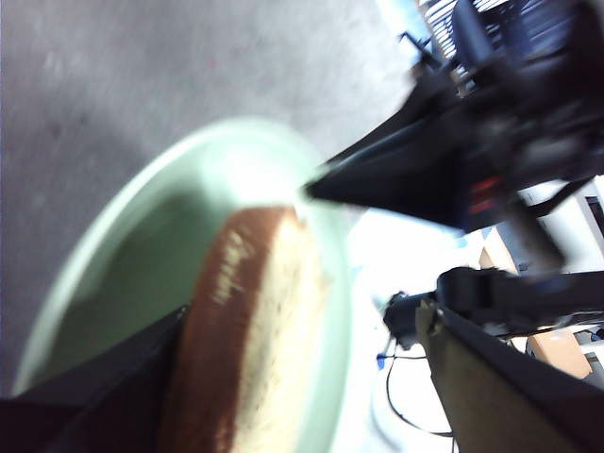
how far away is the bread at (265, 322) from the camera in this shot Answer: That's 9.9 cm.
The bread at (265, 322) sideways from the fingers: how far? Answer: Maybe 1.0 cm to the left.
